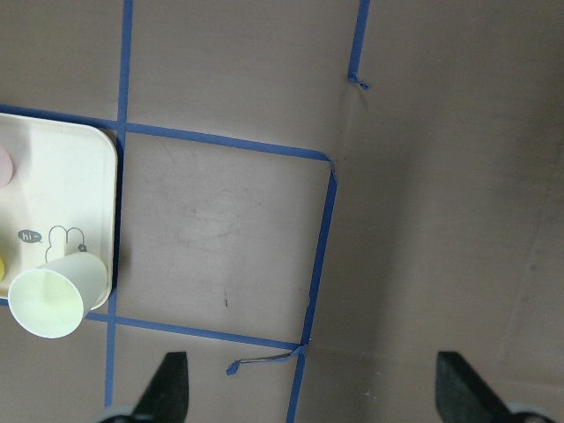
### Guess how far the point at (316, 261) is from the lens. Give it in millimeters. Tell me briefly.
Relative to the camera, the point at (316, 261) sits at a depth of 479 millimetres.

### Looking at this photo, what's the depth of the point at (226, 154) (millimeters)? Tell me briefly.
The estimated depth of the point at (226, 154) from the camera is 453 millimetres.

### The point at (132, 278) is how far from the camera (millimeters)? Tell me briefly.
The camera is separated from the point at (132, 278) by 492 millimetres.

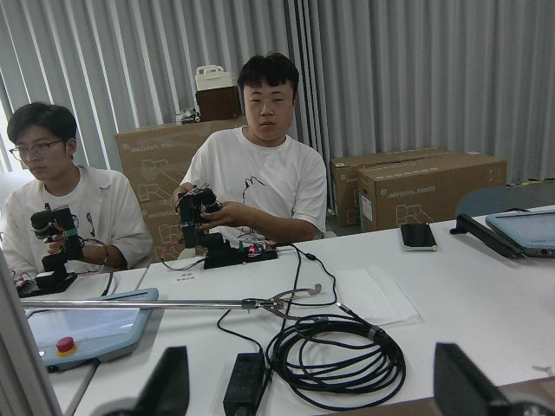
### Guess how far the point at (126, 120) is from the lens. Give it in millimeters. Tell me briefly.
Relative to the camera, the point at (126, 120) sits at a depth of 3063 millimetres.

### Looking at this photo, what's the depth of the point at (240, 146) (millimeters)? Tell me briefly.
The estimated depth of the point at (240, 146) from the camera is 1455 millimetres.

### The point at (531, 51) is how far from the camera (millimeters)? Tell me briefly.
The camera is separated from the point at (531, 51) by 3212 millimetres.

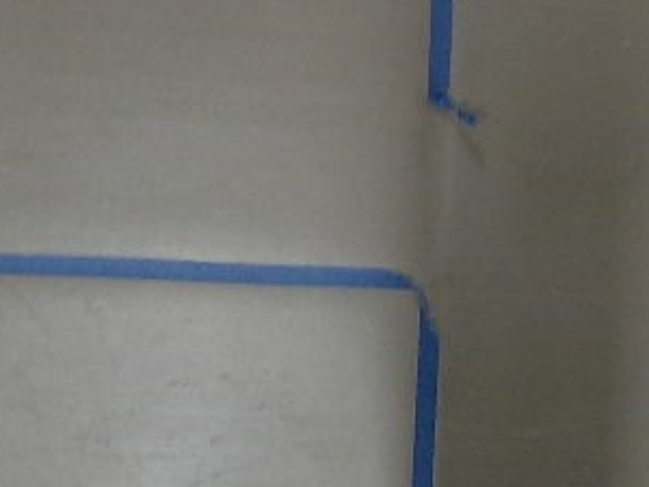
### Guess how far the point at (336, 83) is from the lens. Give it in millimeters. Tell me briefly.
Relative to the camera, the point at (336, 83) sits at a depth of 461 millimetres.

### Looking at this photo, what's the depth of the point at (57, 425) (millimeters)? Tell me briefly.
The estimated depth of the point at (57, 425) from the camera is 489 millimetres.

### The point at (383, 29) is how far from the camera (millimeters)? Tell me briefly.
The camera is separated from the point at (383, 29) by 457 millimetres.

